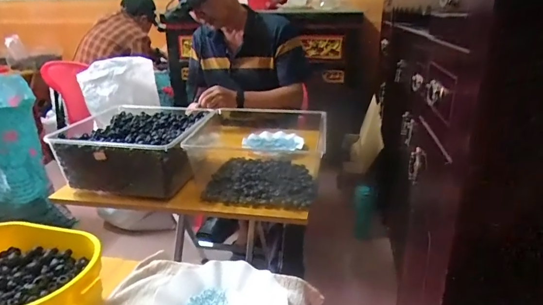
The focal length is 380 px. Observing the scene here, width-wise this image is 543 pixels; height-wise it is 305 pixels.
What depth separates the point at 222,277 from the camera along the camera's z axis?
58.6 centimetres

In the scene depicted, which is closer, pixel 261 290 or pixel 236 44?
pixel 261 290

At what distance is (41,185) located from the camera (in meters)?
1.53

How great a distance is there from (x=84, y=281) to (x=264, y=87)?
4.134 ft

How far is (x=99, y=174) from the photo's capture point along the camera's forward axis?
85.9 cm

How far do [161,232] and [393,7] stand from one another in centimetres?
146.6

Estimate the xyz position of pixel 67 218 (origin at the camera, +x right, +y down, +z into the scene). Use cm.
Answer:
(-85.9, 27.9, 161.1)

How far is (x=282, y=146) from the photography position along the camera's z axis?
1.15 m

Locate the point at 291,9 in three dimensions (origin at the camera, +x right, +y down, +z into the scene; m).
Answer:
(0.113, -0.804, 2.149)

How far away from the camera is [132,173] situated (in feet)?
2.77

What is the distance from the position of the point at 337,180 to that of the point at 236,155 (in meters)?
0.90

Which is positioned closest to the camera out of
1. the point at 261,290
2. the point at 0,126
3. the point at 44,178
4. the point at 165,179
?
the point at 261,290

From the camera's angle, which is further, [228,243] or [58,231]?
[228,243]

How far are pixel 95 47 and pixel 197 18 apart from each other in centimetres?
96.2

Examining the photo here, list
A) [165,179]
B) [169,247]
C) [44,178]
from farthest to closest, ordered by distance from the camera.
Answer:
[169,247] → [44,178] → [165,179]

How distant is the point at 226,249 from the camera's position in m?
1.44

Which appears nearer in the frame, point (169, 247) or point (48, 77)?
point (169, 247)

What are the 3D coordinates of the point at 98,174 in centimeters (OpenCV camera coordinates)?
(-38.8, 5.0, 86.0)

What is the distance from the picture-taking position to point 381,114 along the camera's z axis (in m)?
1.64

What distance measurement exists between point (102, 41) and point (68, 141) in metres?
1.45

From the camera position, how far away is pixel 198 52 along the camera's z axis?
5.043ft

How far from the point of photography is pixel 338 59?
1829 millimetres

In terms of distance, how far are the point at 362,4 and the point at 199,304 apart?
2.46 metres
